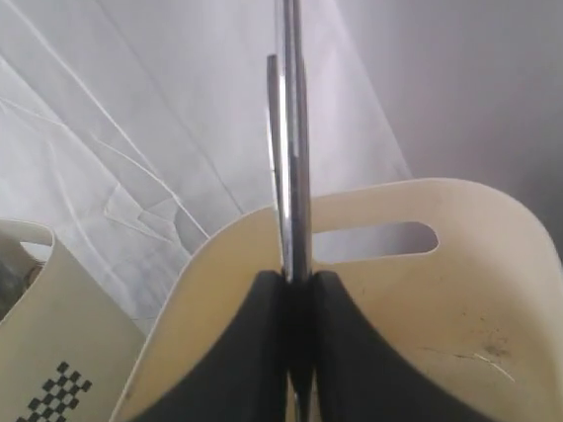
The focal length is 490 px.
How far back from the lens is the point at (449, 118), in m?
0.335 meters

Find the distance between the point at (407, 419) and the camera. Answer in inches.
2.5 inches

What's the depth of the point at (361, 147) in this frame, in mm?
367 millimeters

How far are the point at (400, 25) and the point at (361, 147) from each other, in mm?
99 millimeters

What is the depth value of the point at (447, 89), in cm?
31.9 centimeters

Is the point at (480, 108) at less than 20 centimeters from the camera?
No

